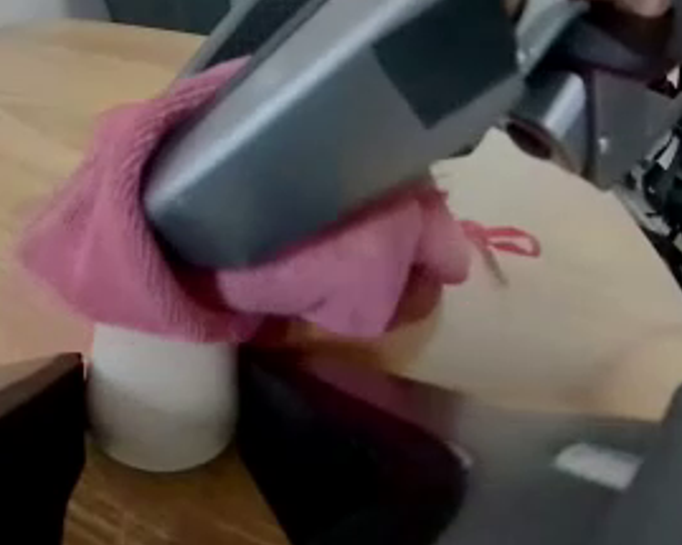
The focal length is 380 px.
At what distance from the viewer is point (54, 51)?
303 mm

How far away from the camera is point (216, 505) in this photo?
0.100m

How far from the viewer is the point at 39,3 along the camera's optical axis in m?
0.402

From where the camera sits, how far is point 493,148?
35.8 cm

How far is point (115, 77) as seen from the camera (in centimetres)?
28.6

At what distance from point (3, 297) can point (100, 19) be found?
2.642 ft

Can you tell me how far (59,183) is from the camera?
0.161 m

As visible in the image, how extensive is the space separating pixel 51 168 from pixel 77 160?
17 mm

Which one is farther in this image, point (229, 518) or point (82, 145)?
point (82, 145)

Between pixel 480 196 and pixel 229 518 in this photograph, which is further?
pixel 480 196

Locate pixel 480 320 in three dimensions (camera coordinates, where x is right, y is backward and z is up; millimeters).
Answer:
(63, -189, -22)

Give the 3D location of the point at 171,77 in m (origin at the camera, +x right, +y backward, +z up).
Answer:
(-0.153, -0.311, 0.187)

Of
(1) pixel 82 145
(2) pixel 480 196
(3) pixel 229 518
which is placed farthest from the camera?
(2) pixel 480 196

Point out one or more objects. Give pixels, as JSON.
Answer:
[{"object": "fan", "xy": [160, 396]}]

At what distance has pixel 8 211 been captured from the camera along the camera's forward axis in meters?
0.134

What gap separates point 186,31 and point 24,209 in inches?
32.23

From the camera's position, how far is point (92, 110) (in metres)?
0.227

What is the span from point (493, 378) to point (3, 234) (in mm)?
217
